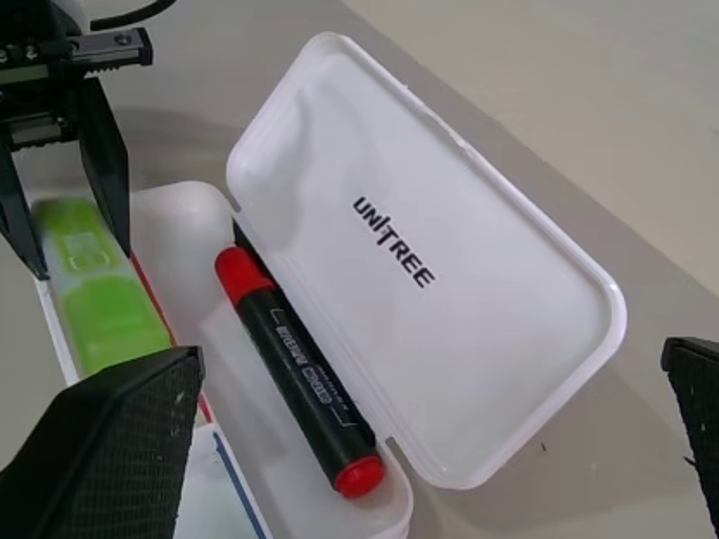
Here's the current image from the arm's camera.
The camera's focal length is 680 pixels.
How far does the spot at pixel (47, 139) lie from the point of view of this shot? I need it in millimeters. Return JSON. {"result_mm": 297}
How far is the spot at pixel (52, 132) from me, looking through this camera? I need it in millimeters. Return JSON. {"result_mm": 295}
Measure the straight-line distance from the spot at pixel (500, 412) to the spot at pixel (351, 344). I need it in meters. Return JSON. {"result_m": 0.072}
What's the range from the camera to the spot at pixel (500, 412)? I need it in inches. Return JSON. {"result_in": 8.5}
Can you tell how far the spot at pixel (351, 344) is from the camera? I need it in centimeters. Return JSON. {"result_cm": 26.7}
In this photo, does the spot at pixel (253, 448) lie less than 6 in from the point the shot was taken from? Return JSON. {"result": false}
